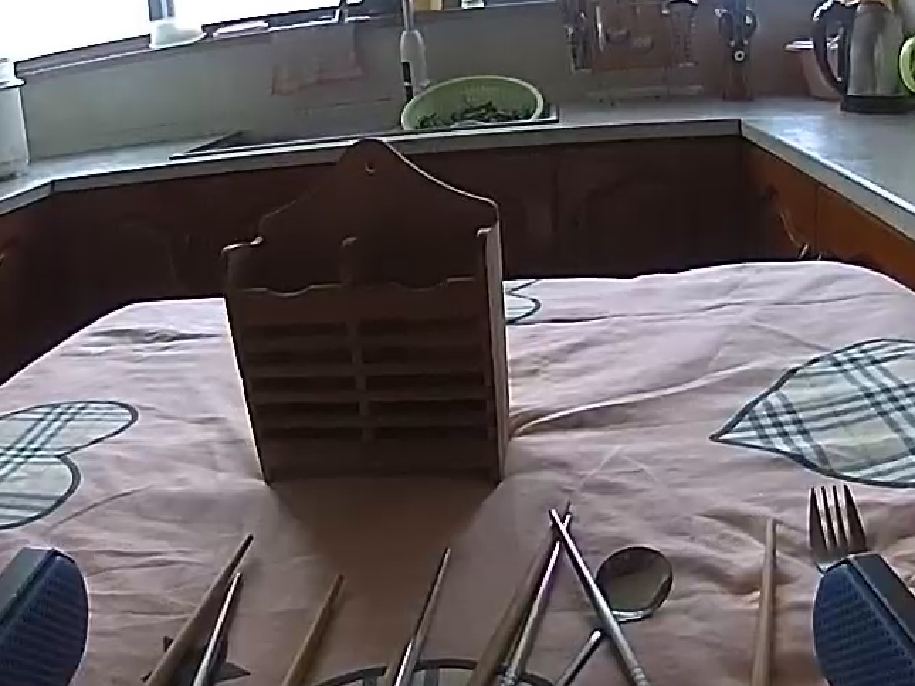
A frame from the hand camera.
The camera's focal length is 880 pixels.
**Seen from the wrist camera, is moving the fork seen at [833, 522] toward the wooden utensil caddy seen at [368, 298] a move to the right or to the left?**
Left.

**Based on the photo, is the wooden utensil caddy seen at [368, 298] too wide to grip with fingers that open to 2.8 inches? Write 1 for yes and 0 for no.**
1

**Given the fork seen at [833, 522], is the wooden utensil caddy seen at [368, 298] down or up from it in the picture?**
Up.

